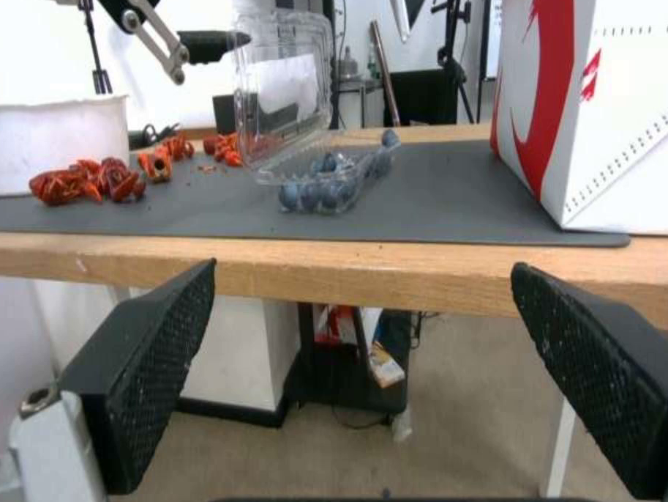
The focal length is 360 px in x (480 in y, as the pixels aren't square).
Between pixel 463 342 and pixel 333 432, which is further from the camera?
pixel 463 342

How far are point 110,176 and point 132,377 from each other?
43.1cm

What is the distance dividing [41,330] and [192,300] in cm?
168.1

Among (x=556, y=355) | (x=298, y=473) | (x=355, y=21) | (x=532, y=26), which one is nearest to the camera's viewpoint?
(x=556, y=355)

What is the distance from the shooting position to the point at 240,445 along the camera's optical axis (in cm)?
116.6

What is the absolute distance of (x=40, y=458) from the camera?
0.059m

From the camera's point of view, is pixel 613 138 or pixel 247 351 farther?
pixel 247 351

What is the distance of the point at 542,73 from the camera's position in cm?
27.4

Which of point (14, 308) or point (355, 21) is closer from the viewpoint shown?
point (14, 308)

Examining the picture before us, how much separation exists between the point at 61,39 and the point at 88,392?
4.112ft

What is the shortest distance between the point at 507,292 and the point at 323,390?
112.0 cm

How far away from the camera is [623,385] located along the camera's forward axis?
0.072 m

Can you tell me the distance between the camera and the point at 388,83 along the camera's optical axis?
2615mm

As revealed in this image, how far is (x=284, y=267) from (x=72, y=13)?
1103mm

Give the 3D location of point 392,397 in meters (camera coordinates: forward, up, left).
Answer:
(1.198, -0.374, -0.198)

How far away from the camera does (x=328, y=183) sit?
30.5cm

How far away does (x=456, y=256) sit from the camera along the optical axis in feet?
0.750

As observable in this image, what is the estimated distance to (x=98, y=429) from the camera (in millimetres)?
68

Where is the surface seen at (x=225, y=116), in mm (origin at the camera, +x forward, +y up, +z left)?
(818, 231, 249)

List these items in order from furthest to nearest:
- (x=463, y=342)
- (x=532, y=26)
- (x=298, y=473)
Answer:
(x=463, y=342)
(x=298, y=473)
(x=532, y=26)

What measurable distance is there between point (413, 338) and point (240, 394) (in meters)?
0.759

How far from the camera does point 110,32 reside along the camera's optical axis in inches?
37.81

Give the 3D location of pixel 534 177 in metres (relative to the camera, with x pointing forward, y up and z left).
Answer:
(0.290, 0.045, -0.164)
